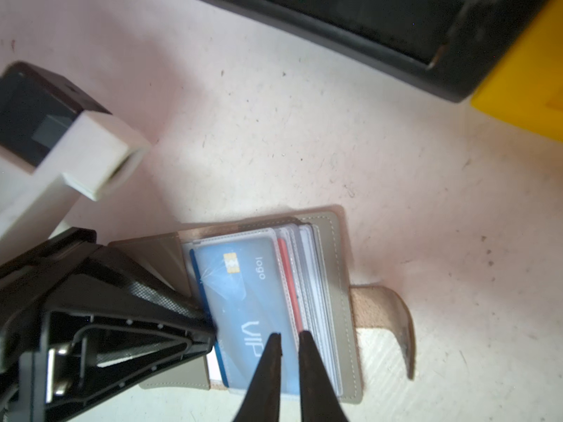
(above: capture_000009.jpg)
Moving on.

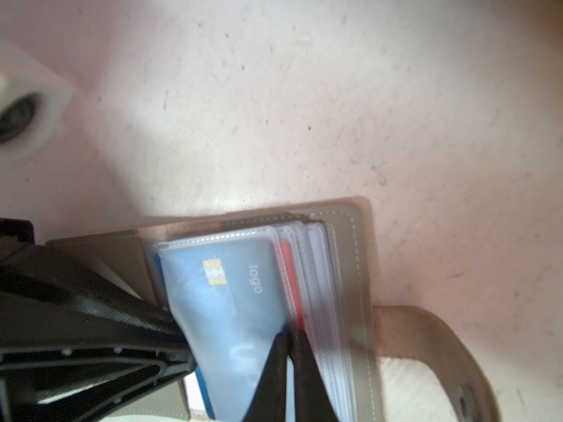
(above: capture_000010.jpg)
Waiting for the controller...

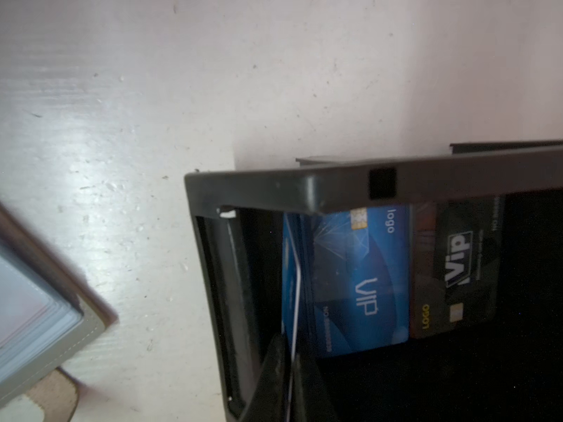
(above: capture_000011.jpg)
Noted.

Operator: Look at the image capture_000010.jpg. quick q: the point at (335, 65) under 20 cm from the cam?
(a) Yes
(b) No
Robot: (a)
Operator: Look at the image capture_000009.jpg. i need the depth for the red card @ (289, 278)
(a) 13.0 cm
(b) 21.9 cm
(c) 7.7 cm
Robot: (a)
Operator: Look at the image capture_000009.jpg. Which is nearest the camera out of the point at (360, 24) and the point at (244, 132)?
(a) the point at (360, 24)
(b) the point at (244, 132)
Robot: (a)
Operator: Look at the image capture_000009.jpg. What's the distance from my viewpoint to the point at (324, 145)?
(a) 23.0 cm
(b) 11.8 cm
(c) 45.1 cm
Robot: (b)
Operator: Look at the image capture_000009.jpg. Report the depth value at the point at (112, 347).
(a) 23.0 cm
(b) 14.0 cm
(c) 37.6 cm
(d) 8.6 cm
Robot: (b)
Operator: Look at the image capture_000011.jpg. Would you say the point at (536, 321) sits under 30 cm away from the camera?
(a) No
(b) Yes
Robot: (b)
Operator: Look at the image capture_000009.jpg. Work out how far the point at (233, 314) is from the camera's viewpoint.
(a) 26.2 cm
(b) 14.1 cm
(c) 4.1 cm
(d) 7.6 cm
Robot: (b)
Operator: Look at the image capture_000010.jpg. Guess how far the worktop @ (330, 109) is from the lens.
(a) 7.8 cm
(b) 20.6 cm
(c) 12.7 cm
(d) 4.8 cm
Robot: (a)
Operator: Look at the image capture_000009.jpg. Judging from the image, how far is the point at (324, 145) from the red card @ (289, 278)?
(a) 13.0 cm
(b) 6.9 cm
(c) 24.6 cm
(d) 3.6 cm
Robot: (b)
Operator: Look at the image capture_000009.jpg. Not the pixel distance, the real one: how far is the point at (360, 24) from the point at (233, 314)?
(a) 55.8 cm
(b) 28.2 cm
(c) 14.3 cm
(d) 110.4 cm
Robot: (c)
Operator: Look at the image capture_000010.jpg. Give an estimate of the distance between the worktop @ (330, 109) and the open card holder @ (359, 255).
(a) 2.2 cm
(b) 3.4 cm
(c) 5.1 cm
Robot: (c)
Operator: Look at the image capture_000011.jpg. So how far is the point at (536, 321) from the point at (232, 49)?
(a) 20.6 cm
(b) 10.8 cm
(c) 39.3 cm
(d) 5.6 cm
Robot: (a)
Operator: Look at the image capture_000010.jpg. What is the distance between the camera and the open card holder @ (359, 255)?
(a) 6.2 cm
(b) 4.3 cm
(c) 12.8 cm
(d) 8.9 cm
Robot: (d)
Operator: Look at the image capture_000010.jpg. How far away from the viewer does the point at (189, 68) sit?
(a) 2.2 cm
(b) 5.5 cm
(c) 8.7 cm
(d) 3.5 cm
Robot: (c)
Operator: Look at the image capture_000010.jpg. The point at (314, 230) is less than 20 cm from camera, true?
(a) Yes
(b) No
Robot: (a)
